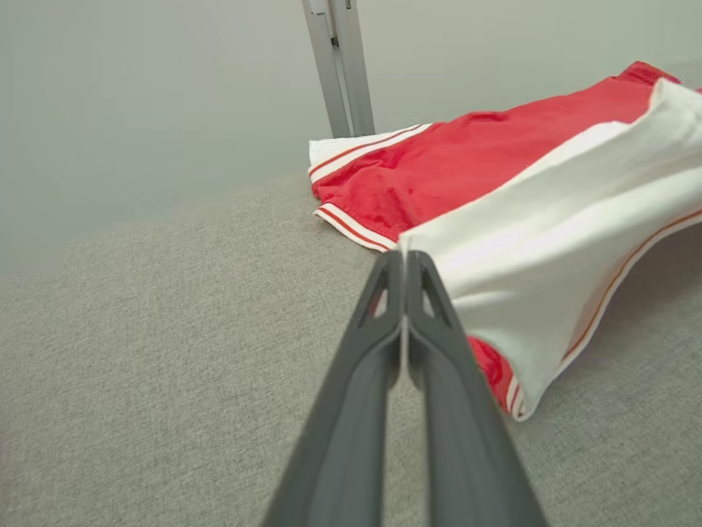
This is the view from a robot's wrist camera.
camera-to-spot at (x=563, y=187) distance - 11.8 centimetres.
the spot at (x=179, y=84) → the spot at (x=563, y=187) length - 66.0 centimetres.
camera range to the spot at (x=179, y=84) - 63.7 centimetres.
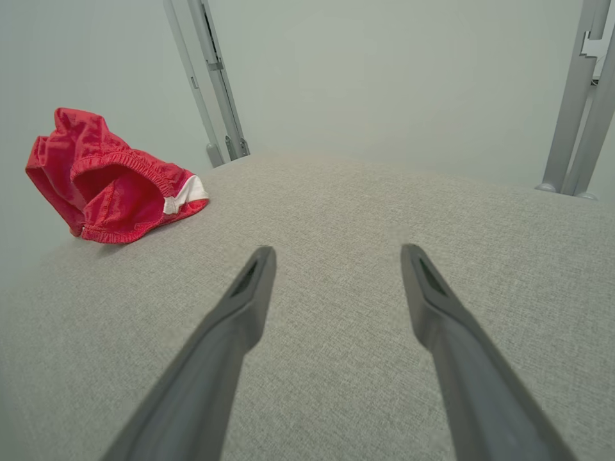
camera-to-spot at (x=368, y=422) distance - 17.5 centimetres.
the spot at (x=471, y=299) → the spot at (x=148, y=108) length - 108.8 centimetres.
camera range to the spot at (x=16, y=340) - 32.4 centimetres.
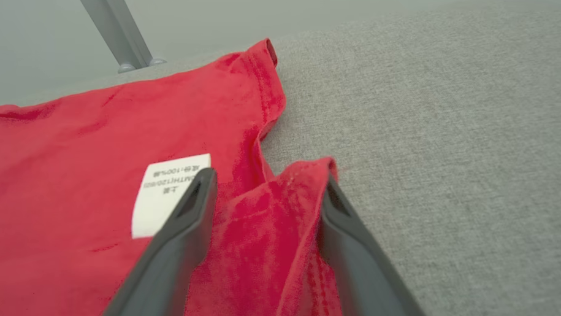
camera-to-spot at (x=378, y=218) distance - 13.7 centimetres.
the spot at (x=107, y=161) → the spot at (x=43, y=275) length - 7.5 centimetres.
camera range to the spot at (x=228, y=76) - 21.0 centimetres.
